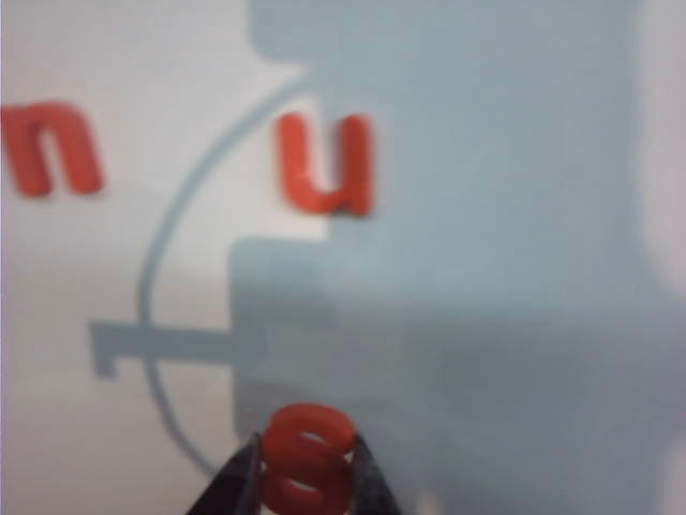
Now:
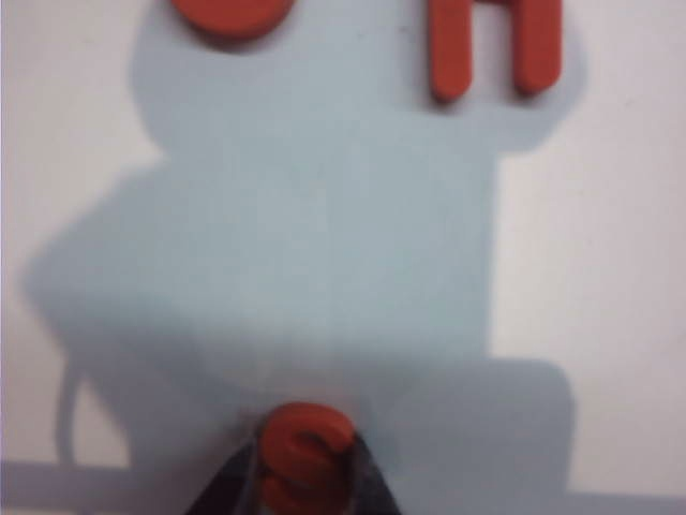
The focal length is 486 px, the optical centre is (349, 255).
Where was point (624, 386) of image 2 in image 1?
[202, 387]
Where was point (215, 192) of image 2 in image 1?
out of view
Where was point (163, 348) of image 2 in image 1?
out of view
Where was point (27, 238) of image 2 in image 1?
out of view
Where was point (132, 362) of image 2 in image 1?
out of view
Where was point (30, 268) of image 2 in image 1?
out of view
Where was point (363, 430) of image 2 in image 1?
moved
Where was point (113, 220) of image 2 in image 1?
out of view
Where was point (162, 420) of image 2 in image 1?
out of view
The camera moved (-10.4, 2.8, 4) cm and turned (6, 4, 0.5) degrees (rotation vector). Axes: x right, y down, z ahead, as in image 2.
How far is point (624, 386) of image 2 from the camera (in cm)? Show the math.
Match in image 1: (202, 387)
Lens distortion: small
Corrected for the turn = (202, 387) rotated by (-6, -4, -0.5) degrees = (160, 449)
Shift in x = 160 − 624 = -464 px
Pixels from centre = 160 − 349 = -189 px
Depth = (focal length × move right − pixels from centre × move ahead) ÷ shift = (486 × (-10.4) − (-189) × 4) ÷ (-464) = (-5054.4 − (-756)) ÷ (-464) = -4298.4 ÷ (-464) = 9.3 cm
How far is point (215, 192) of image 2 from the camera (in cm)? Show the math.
Match in image 1: out of view, so can't triangulate
Estimated depth ≈ 9.1 cm
